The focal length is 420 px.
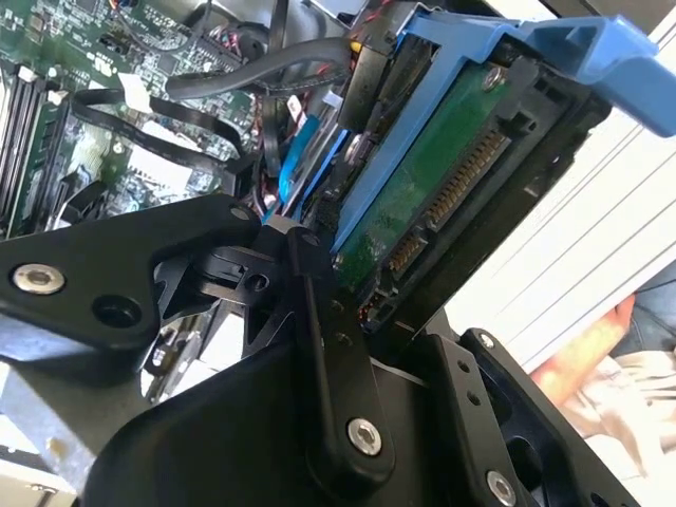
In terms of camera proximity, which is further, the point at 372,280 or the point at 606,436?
the point at 606,436

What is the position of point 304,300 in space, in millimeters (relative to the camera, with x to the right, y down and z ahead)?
(-7, 10, 89)

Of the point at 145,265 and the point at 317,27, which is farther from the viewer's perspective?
the point at 317,27

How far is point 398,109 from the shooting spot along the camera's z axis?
5.07 inches

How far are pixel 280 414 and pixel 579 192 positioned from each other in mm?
382

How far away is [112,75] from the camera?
29.6 cm

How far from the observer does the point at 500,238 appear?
0.090 metres

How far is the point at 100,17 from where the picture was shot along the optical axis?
0.909 feet

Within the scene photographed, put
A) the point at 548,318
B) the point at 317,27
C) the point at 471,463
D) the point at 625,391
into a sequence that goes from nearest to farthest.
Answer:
the point at 471,463 → the point at 317,27 → the point at 548,318 → the point at 625,391

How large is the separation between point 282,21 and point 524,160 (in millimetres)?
171

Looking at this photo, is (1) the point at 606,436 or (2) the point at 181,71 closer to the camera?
(2) the point at 181,71

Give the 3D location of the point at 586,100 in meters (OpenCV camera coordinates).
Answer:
(0.045, -0.027, 0.075)

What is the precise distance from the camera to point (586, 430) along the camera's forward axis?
1.922 ft

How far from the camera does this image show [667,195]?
0.369 meters

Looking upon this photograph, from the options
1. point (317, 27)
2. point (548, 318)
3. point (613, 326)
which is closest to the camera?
point (317, 27)

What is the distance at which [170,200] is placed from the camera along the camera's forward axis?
34.6cm

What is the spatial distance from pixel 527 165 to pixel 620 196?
360 millimetres

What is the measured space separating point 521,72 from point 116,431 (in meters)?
0.094

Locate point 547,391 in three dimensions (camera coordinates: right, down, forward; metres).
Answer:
(0.295, 0.194, 0.582)

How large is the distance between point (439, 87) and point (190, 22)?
0.251 metres

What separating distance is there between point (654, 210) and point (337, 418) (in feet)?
1.414

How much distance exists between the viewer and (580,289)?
0.425 metres

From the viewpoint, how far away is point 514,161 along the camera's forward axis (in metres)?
0.083
